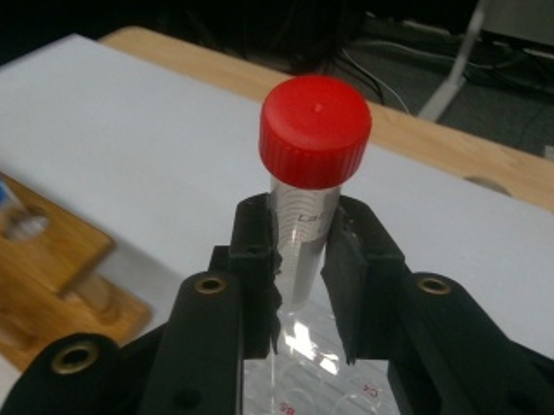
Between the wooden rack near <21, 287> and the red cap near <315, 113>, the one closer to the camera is the red cap.
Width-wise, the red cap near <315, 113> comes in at 1.6 cm.
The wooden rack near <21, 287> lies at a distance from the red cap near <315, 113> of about 25.6 cm.
